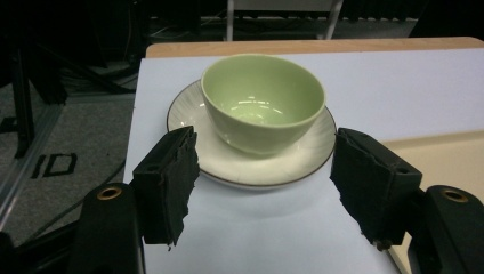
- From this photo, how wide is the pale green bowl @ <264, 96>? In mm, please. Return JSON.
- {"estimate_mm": 110}
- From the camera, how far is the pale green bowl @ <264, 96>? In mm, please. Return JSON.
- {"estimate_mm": 300}
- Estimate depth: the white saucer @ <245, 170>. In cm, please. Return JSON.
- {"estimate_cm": 24.4}
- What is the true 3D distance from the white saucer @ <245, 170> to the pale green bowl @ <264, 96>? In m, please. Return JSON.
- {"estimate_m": 0.102}
